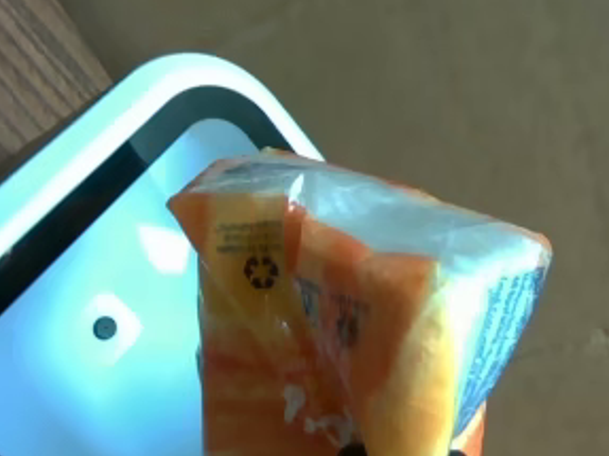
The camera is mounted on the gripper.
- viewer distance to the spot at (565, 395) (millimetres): 240
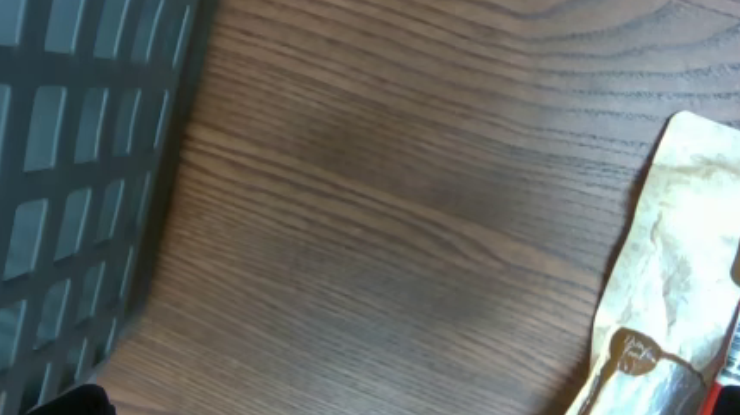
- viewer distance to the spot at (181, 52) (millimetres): 242
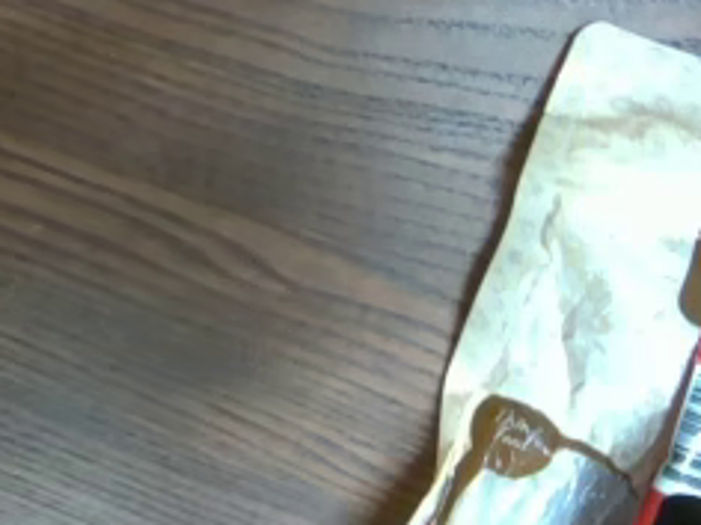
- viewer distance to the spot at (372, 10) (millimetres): 261
